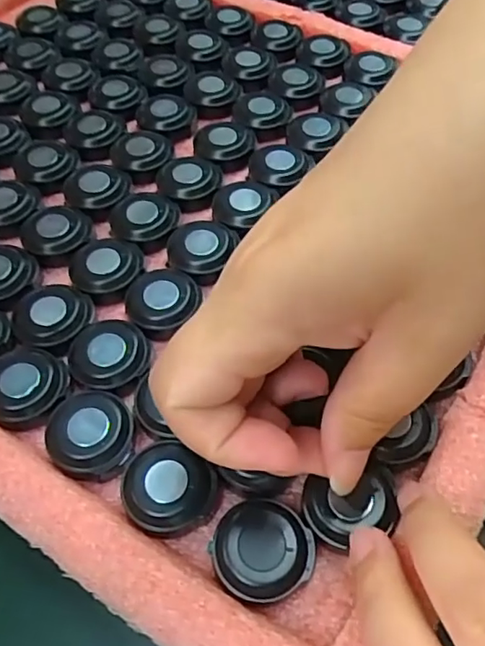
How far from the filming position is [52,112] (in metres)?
0.290

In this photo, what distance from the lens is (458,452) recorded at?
18.6 centimetres

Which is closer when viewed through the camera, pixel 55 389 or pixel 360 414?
pixel 360 414

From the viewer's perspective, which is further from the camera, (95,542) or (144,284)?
(144,284)

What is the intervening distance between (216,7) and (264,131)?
112 mm

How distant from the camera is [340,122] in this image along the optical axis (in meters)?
0.283

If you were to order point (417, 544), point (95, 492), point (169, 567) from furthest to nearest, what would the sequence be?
point (95, 492)
point (169, 567)
point (417, 544)

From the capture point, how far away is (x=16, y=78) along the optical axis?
30.5 cm

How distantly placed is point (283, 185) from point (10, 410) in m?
0.150

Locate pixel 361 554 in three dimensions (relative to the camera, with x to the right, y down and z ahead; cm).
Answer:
(3.4, 6.6, 16.5)

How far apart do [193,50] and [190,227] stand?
0.131 metres

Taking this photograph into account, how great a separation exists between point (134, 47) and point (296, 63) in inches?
3.66

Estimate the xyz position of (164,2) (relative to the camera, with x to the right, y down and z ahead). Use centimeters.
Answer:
(-4.9, -19.9, 34.8)

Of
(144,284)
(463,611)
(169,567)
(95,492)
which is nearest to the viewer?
(463,611)

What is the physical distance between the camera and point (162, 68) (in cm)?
30.8

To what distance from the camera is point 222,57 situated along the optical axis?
0.318 metres

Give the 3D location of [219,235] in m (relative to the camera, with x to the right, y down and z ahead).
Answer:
(-0.010, -0.038, 0.245)

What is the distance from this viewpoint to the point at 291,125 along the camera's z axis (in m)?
0.285

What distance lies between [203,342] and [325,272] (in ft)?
0.116

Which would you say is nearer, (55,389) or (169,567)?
(169,567)

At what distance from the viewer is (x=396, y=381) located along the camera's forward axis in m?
0.148

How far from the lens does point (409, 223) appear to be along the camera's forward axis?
0.426ft

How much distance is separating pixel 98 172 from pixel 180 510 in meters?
0.160
